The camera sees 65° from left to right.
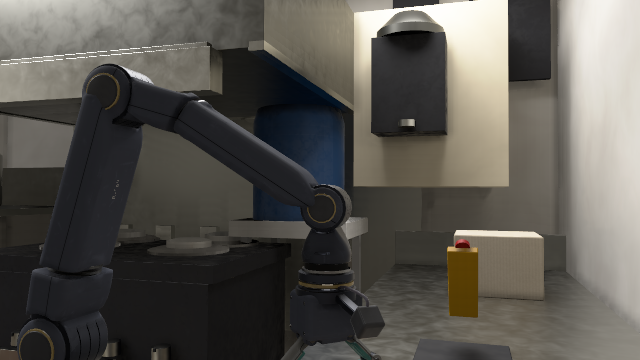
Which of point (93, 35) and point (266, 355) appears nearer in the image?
point (93, 35)

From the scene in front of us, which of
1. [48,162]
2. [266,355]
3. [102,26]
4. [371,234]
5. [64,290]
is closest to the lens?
[64,290]

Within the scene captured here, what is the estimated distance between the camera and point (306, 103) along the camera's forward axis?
8.015 ft

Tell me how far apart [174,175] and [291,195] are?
302.8cm

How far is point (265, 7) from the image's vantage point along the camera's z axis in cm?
149.3

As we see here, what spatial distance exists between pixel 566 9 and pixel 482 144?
874 mm

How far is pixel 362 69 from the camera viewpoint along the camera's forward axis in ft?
8.504

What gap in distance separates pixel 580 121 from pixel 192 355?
6.296ft

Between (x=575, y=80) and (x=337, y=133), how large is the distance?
114.8 centimetres

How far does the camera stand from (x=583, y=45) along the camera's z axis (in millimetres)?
2196

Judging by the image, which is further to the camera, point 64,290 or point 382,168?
point 382,168

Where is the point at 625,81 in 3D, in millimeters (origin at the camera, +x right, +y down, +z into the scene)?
(968, -312, 1597)

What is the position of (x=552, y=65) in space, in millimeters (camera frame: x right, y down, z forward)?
(1322, -651, 2867)

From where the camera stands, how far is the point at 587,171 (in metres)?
2.127

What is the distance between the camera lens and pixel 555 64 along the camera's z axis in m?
2.862

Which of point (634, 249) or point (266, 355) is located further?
point (266, 355)

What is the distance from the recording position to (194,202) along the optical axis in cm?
337.5

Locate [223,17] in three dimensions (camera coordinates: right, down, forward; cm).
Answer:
(-29.1, -49.0, 152.1)

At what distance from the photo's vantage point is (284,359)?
1.788 feet

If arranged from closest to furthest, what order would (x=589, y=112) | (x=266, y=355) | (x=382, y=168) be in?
(x=589, y=112)
(x=266, y=355)
(x=382, y=168)

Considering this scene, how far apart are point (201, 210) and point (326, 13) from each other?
173.7 cm

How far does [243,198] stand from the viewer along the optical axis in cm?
327.2

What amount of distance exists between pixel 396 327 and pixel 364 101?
144.3 centimetres
